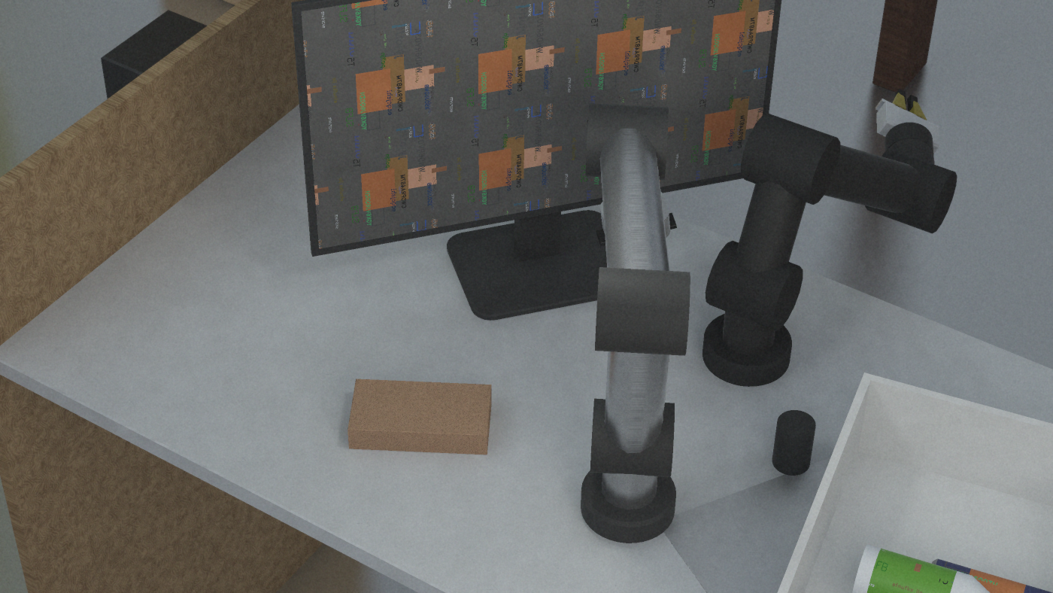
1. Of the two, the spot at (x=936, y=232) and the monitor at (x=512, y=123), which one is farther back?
the spot at (x=936, y=232)
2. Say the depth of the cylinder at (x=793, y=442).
2.31 m
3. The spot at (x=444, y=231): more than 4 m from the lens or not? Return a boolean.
false
